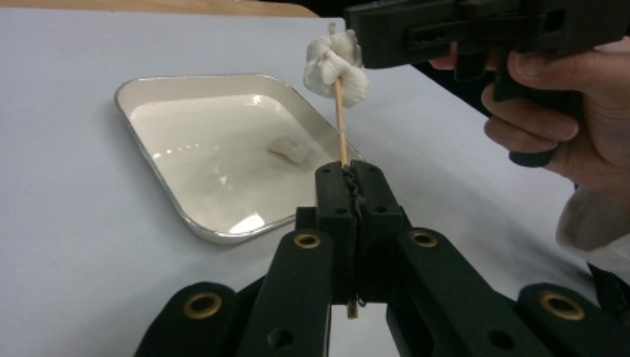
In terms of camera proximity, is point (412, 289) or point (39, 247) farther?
point (39, 247)

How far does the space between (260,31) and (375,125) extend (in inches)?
7.96

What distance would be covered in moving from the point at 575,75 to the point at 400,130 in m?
0.223

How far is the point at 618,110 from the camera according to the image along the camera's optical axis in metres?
0.159

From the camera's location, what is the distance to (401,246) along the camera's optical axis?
7.1 cm

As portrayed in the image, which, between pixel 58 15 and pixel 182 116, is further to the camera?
pixel 58 15

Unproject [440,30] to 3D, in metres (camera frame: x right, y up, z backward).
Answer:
(0.054, 0.062, -0.136)

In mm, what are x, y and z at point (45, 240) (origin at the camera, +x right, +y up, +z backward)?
(-127, -29, -151)

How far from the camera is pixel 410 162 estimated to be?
12.74 inches

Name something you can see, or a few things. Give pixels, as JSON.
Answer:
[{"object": "thin wooden skewer", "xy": [339, 122]}]

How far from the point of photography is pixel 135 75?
0.263 metres

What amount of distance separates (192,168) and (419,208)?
18.5cm

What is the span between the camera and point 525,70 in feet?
0.481

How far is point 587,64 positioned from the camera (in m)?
0.142

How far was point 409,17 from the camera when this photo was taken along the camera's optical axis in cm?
13.2

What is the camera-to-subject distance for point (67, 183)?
0.175 meters

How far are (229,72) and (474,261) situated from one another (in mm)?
279

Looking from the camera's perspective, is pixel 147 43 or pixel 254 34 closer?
pixel 147 43
